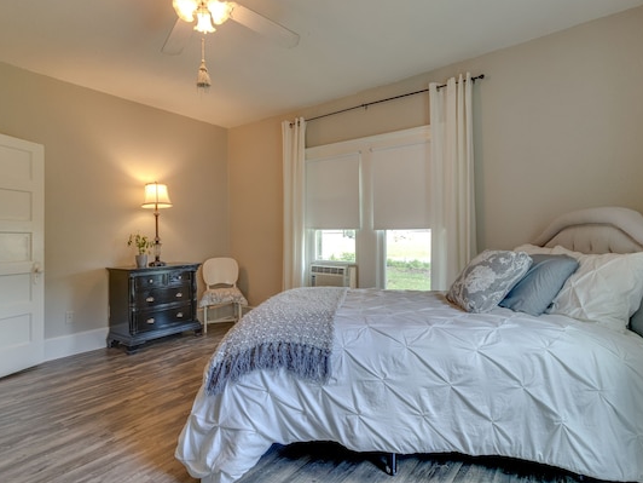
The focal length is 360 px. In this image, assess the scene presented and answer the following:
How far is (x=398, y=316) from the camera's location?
1903 millimetres

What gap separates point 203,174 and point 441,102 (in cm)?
307

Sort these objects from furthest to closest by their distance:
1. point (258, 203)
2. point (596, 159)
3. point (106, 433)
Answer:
point (258, 203)
point (596, 159)
point (106, 433)

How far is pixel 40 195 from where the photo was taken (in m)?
3.22

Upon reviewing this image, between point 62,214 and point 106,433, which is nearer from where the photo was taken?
point 106,433

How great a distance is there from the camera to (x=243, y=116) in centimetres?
452

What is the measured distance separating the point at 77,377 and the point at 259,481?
7.06 feet

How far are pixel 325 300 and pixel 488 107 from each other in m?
2.18

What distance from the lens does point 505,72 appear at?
9.59ft

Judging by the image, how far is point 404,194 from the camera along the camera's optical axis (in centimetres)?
350

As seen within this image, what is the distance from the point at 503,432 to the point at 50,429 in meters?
2.52

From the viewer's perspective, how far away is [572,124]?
104 inches

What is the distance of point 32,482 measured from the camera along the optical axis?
5.55 ft

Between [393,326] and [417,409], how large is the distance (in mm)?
375

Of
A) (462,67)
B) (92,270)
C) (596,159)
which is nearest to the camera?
(596,159)

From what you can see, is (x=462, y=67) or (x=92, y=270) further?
(x=92, y=270)

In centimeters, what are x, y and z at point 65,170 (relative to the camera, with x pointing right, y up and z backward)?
(-253, 71, -350)

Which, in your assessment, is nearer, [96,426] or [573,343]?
[573,343]

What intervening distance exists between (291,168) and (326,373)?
2992 millimetres

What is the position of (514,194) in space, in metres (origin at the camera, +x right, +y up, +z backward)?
(1.56, 0.38, -2.92)

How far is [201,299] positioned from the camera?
4.43 metres

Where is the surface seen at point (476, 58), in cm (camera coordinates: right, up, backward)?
(133, 156, -306)

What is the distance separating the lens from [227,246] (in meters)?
5.05
